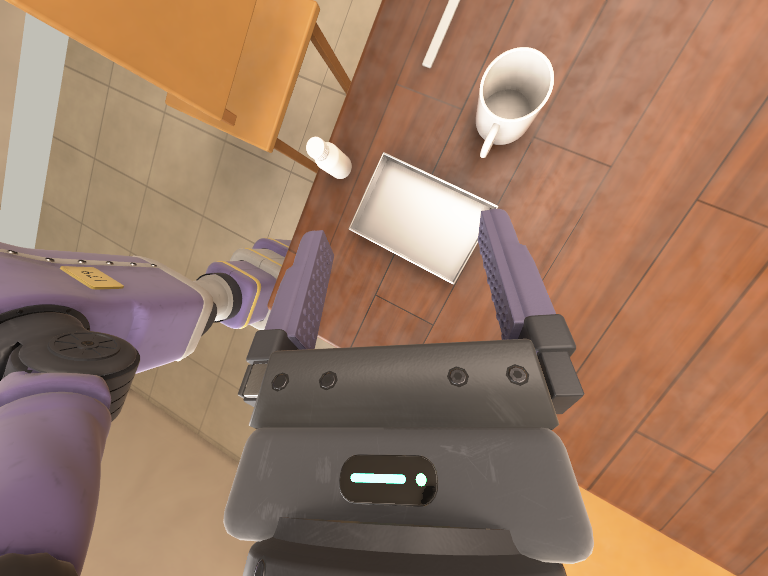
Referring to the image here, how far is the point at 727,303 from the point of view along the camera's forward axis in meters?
0.433

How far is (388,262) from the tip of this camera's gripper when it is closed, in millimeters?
423

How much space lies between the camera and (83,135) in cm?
167.3

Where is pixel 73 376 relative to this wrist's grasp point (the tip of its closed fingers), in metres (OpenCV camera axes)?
(-0.289, 0.105, 0.124)

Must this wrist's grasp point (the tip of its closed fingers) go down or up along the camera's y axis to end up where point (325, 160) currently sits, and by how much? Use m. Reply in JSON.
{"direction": "up", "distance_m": 0.190}

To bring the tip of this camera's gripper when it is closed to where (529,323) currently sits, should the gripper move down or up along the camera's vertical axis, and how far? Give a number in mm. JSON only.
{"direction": "down", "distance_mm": 35}

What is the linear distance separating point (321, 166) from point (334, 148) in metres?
0.037

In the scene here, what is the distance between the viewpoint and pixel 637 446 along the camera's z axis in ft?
1.600

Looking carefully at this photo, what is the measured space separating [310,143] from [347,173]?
4.11 inches

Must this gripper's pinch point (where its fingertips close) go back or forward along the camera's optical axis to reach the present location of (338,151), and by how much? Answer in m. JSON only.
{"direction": "forward", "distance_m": 0.350}

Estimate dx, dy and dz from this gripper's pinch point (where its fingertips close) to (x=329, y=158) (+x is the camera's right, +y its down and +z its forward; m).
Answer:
(-0.099, -0.193, 0.339)

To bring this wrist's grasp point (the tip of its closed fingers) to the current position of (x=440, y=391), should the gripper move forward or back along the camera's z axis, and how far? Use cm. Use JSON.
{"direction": "back", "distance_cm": 6.5}

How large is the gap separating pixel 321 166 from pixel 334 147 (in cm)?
3.8

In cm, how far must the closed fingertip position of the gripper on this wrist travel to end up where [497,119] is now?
37.1

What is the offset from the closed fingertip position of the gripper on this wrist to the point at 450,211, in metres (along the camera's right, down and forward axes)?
(0.113, -0.114, 0.375)

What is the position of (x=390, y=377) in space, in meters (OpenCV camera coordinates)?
(0.002, 0.022, 0.067)

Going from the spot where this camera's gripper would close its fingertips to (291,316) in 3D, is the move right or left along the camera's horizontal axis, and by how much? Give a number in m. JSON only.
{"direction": "left", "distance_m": 0.040}

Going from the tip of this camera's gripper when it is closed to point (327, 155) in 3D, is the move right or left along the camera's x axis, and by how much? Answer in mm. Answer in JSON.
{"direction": "left", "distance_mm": 101}

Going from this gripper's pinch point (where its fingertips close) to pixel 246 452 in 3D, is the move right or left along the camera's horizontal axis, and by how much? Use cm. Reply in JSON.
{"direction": "left", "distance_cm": 3.8}

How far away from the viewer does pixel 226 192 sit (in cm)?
149.4
